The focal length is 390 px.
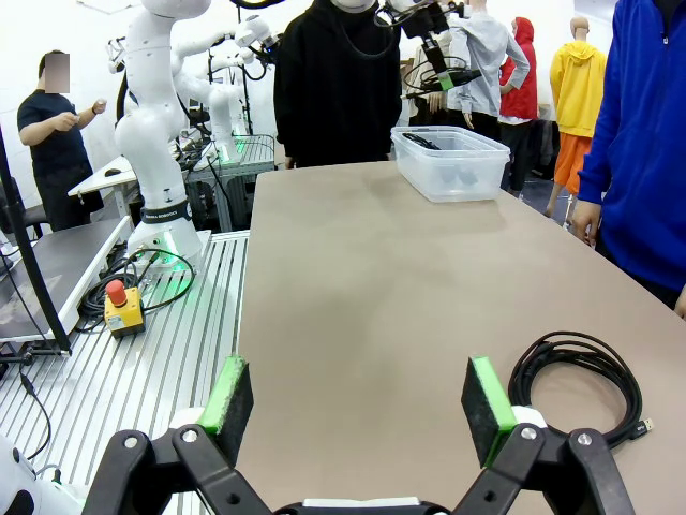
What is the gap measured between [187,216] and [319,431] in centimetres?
75.2

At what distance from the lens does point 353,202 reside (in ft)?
2.71

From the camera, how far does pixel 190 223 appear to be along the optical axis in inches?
36.74

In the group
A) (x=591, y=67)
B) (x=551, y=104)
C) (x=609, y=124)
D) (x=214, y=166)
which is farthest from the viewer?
(x=551, y=104)

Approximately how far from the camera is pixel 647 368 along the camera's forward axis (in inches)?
13.29

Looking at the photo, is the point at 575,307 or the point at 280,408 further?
the point at 575,307

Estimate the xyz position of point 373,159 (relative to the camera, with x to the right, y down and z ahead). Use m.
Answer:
(0.091, -0.361, 1.240)

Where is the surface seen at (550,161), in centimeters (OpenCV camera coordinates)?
(224.3, -117.6, 371.3)

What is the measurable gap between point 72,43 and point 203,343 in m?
3.43

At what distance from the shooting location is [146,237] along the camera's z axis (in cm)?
86.8

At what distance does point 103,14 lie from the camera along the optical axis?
96.00 inches

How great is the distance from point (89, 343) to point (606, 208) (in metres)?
1.14

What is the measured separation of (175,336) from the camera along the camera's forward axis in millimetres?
680

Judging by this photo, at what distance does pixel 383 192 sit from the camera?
0.88 metres

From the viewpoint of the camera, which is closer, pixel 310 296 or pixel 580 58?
pixel 310 296

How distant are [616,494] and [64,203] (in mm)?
2215

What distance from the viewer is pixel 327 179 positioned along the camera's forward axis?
1.00 m

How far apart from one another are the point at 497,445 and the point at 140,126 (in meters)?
0.87

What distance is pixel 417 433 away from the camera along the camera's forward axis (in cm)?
31.4

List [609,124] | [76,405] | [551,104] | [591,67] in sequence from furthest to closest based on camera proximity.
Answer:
1. [551,104]
2. [591,67]
3. [609,124]
4. [76,405]

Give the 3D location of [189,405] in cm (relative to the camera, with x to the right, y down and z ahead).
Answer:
(-23.9, 20.8, 53.0)

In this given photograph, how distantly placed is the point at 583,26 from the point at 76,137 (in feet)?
11.16

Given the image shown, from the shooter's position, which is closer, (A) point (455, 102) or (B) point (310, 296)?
(B) point (310, 296)
